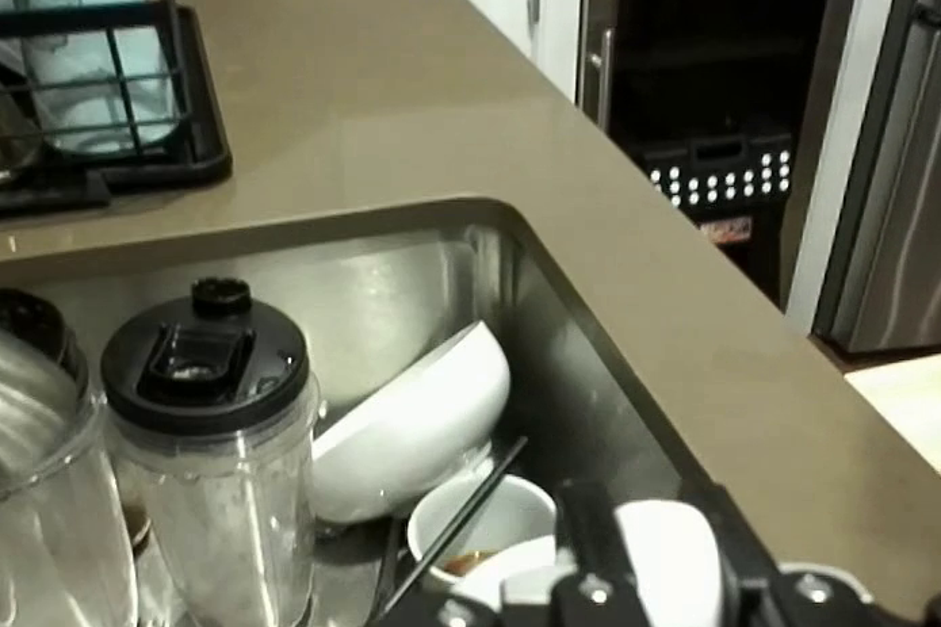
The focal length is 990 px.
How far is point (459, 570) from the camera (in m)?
0.59
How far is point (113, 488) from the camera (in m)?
0.52
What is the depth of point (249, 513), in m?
0.50
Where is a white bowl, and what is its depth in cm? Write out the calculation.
Position in the image: (396, 446)
Opposite edges: (378, 390), (445, 479)
Span in the image = sqrt((445 - 378)^2 + (479 - 390)^2) = 111 px
Actual span: about 6.7 cm
Depth = focal length * actual span / span in the image = 990 * 6.7 / 111 = 59.8 cm
